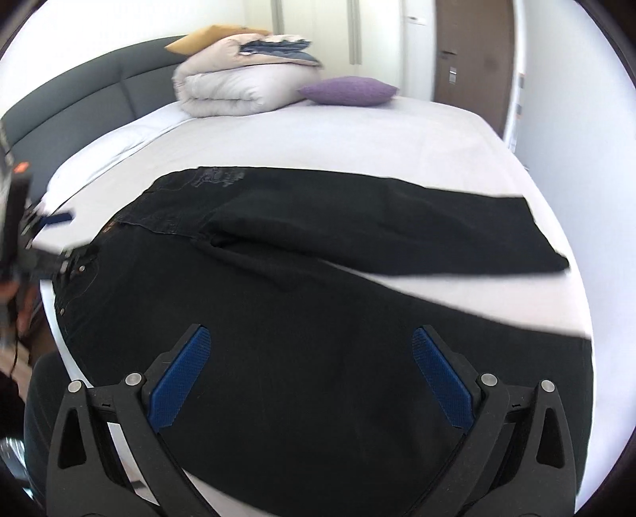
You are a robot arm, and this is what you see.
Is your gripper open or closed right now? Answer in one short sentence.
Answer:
Your gripper is open.
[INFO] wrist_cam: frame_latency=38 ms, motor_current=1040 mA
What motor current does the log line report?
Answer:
1040 mA
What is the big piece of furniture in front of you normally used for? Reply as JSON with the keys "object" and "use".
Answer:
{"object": "bed", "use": "sleeping or resting"}
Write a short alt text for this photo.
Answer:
Black pants spread on a bed
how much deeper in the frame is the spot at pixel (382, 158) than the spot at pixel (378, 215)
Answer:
My estimate is 14.3 cm.
